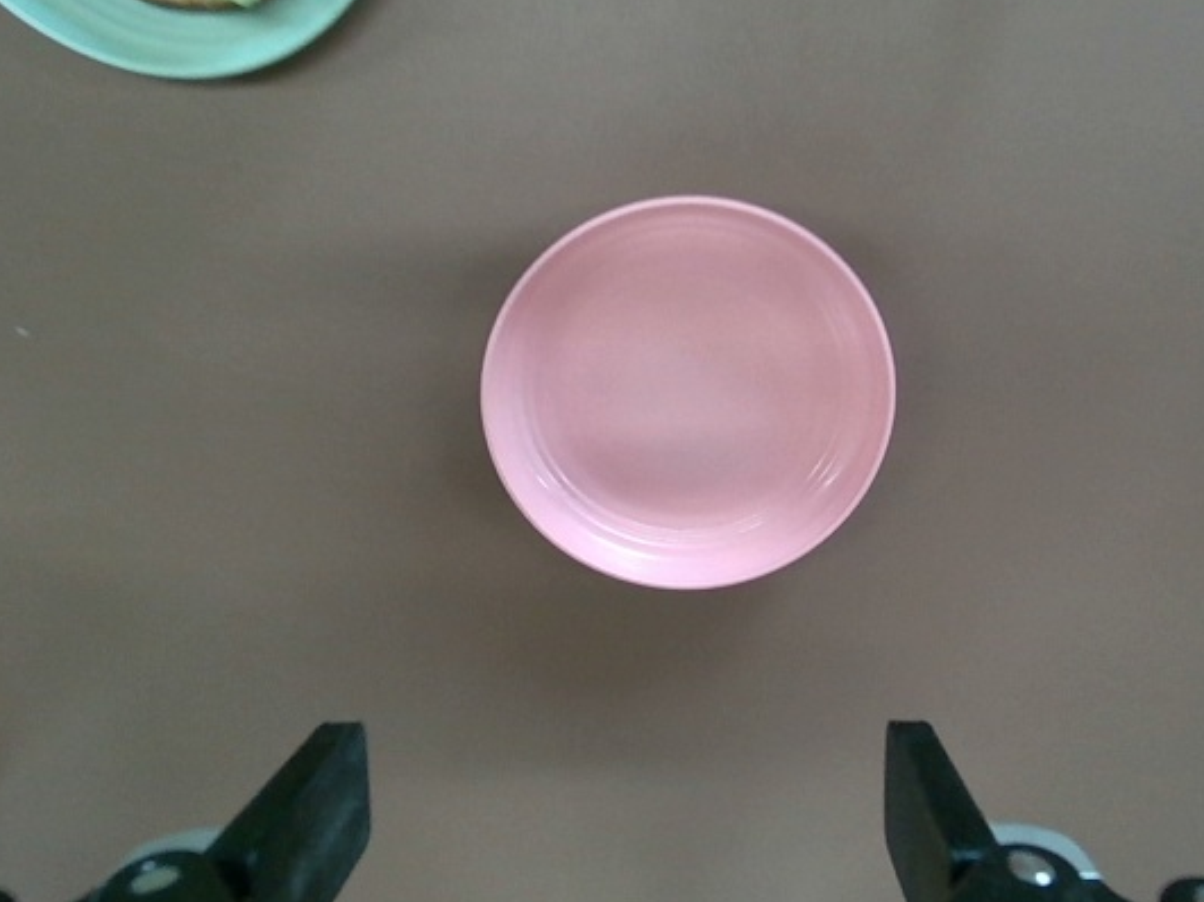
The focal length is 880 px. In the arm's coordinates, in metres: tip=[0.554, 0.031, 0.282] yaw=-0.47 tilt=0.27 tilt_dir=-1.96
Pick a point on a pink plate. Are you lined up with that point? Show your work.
Pink plate: pixel (690, 366)
Going straight down, the gripper lands at: (648, 330)
Error right in the picture ≈ 0.020 m
Error up in the picture ≈ -0.018 m
Picture right, in the arm's axes = (cos(yaw), sin(yaw)) = (cos(-0.47), sin(-0.47)) = (0.892, -0.453)
Picture up, in the arm's axes = (-sin(yaw), cos(yaw)) = (0.453, 0.892)
Move = error right × picture right + error up × picture up = 0.020 × (0.892, -0.453) + (-0.018) × (0.453, 0.892) = (0.010, -0.025) m
Target = tip + move = (0.554, 0.031) + (0.010, -0.025) = (0.564, 0.006) m
Length of the move = √(0.010² + (-0.025)²) = 0.027 m
Lined up (within 0.02 m)? 0.027 ≥ 0.02, so no
